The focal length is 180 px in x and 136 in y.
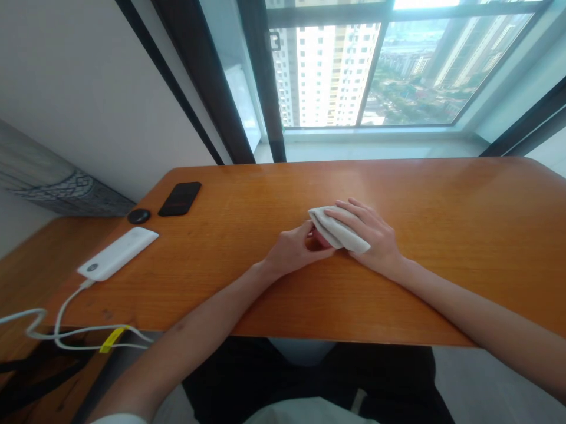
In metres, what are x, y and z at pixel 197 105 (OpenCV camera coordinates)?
(-0.237, -0.394, 0.528)

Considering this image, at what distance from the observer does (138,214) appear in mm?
537

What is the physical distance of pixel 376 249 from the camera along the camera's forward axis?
0.267 meters

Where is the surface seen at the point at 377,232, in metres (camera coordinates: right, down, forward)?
(0.145, 0.041, 0.267)

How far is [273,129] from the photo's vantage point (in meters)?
0.649

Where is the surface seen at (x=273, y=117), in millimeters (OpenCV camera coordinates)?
(-29, -425, 614)

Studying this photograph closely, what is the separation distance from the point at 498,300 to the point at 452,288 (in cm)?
12.4

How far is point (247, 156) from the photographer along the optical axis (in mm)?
762

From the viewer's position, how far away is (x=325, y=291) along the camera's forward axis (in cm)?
32.6

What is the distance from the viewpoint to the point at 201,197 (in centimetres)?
57.6

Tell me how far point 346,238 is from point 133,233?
0.493 m

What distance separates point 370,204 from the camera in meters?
0.448

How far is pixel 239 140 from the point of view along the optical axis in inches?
27.47

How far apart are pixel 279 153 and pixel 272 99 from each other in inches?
9.18

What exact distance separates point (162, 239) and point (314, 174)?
1.570ft

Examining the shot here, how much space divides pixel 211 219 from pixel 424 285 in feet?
1.592

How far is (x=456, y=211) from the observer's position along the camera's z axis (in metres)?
0.399

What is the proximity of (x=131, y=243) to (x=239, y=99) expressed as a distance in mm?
1856
